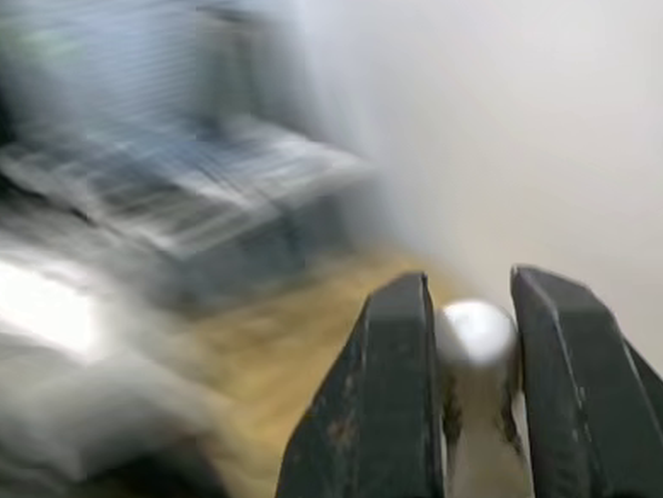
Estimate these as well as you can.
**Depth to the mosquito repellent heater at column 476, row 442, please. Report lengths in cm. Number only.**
9.3

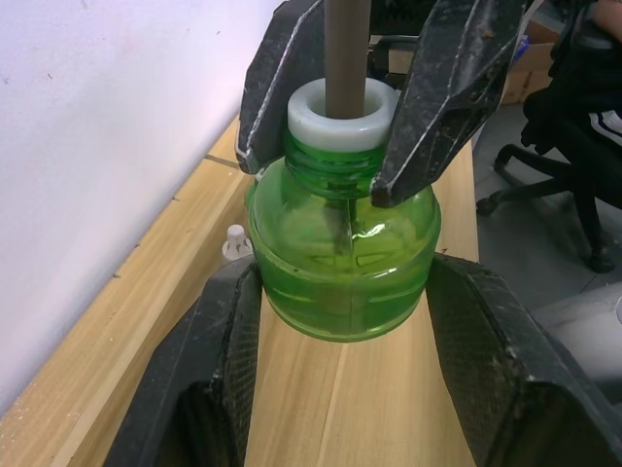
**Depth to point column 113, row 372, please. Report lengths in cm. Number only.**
25.0

